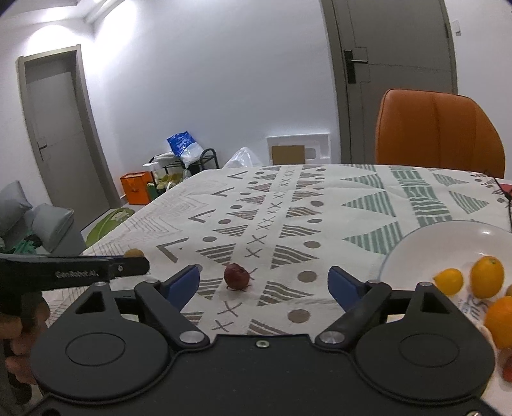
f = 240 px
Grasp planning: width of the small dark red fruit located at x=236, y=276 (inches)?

approximately 1.0 in

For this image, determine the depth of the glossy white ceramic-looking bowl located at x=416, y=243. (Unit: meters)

approximately 0.181 m

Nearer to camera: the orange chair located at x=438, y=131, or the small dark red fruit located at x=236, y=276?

the small dark red fruit

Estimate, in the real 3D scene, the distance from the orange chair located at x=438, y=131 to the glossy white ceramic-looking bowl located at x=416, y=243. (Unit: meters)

approximately 0.606 m

